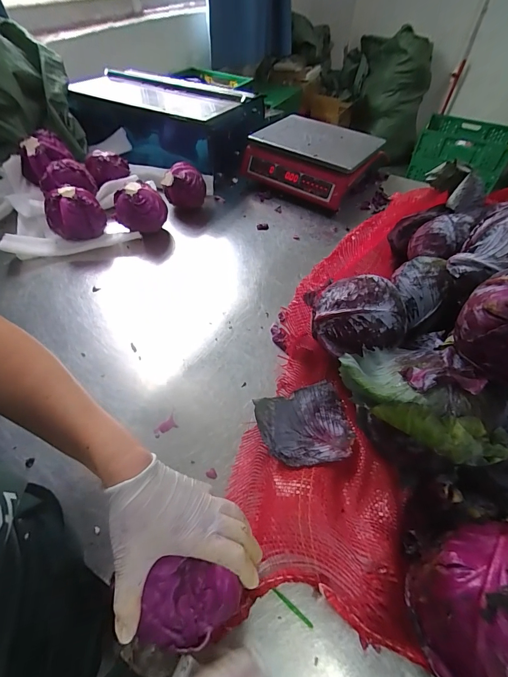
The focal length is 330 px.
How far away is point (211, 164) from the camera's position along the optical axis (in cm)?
85.4

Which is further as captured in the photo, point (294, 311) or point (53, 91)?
point (53, 91)

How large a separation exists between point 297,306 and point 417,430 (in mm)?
239

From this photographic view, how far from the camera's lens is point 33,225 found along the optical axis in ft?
2.219

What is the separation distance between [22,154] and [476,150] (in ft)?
5.486

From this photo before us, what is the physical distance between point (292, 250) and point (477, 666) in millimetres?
612

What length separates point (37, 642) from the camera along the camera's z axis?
29.0 cm

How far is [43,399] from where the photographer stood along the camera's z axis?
0.272 metres

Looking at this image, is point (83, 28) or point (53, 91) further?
point (83, 28)

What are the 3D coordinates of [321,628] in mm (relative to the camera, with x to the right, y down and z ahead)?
(66, 285, 319)

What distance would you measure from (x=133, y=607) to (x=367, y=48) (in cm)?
190.7

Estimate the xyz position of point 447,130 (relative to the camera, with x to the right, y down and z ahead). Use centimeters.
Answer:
(86.2, -92.8, 145.3)

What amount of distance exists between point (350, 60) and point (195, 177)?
129.5cm

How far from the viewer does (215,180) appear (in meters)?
0.786

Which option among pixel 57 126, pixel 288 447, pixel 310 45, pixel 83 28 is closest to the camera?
pixel 288 447

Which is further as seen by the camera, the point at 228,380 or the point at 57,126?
the point at 57,126

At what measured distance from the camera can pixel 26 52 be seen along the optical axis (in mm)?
658

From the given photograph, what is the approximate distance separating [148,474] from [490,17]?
1801 millimetres

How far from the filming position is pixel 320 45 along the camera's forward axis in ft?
4.561

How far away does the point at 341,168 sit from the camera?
2.168ft

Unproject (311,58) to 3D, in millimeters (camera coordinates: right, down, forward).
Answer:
(256, -1235, 1436)

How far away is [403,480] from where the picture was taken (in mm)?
399

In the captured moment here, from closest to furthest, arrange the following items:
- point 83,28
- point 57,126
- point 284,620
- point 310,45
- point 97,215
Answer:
point 284,620 → point 97,215 → point 57,126 → point 83,28 → point 310,45
